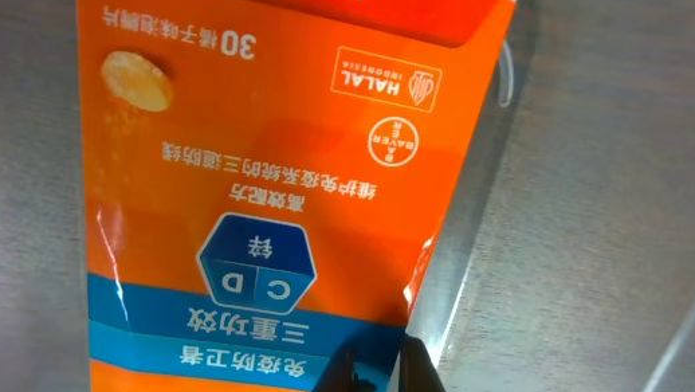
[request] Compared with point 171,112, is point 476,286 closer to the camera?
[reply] No.
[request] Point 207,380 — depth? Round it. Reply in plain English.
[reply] Around 0.10 meters.
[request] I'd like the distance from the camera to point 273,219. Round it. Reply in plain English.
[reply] The depth is 0.09 meters.
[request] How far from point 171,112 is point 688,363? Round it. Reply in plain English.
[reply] That's roughly 0.19 meters.
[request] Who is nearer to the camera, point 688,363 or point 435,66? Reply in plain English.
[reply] Point 435,66 is closer.
